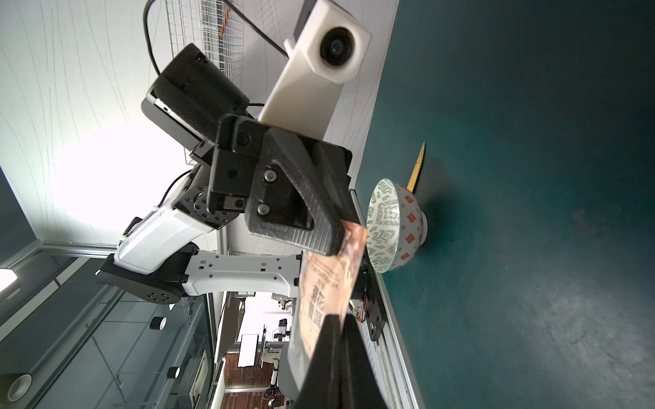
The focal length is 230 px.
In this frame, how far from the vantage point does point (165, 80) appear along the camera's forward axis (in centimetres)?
17.7

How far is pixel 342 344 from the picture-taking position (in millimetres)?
77

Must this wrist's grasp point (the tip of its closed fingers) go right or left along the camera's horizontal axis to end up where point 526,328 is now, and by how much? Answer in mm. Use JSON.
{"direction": "right", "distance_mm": 135}

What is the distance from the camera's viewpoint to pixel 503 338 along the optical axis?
177 mm

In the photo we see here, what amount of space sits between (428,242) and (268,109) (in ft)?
0.770

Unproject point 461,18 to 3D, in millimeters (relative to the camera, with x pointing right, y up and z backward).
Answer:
(151, 201, -272)

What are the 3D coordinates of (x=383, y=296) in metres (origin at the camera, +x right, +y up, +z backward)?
(0.083, -0.150, -0.383)

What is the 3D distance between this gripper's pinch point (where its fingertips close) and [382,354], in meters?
0.327

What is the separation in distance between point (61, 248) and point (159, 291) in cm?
70.9

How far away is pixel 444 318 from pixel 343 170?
20.6 cm

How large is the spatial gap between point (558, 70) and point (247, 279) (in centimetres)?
43.0

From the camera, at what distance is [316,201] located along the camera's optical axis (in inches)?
4.11

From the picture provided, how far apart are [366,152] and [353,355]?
0.534 meters

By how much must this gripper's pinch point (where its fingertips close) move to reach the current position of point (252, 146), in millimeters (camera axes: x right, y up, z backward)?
(-48, 80, -40)

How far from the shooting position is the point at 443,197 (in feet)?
0.867

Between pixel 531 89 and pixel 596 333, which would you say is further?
pixel 531 89

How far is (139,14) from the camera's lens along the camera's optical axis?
19.94 inches

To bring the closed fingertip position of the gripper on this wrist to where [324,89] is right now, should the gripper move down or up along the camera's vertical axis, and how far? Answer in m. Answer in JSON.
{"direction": "up", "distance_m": 0.111}

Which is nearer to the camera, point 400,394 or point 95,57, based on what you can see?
point 400,394

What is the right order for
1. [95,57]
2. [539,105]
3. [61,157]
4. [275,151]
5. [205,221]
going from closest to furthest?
[275,151]
[539,105]
[205,221]
[95,57]
[61,157]

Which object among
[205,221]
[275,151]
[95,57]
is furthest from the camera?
[95,57]

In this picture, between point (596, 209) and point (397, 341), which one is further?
point (397, 341)

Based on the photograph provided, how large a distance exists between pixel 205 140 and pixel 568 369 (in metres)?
0.306

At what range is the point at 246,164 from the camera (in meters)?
0.137

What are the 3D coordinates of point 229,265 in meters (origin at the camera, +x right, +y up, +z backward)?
(-0.178, -0.104, -0.390)

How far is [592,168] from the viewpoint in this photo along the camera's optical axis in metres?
0.137

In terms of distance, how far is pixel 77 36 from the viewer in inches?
20.17
